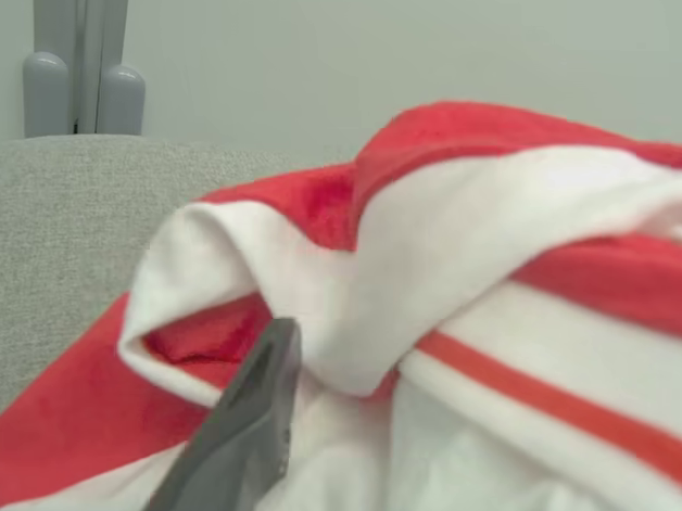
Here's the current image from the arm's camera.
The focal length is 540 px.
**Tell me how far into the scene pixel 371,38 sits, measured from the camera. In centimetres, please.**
Around 61.0 cm.

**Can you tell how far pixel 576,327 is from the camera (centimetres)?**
Around 7.6 cm.

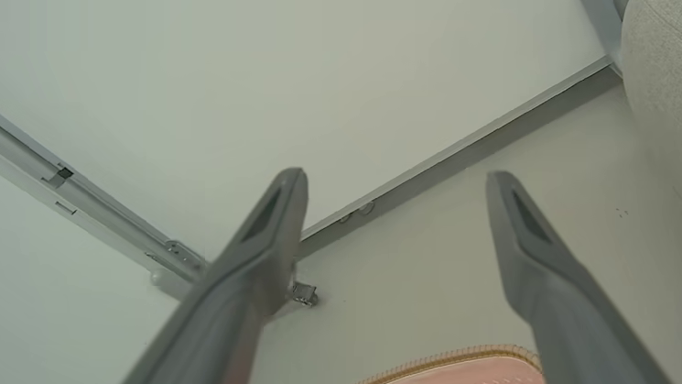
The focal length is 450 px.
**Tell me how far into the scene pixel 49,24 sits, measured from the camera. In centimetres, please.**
Around 73.9 cm.

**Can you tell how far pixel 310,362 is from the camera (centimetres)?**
Around 85.4 cm.

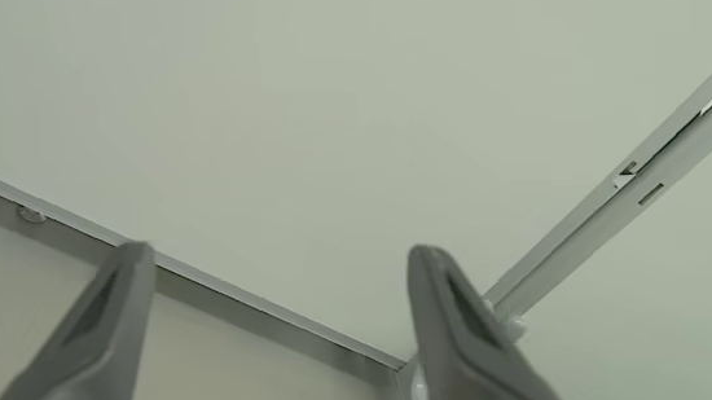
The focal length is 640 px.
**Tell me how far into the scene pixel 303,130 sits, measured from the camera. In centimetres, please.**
Around 72.8 cm.

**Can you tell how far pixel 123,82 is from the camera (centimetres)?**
Around 66.3 cm.

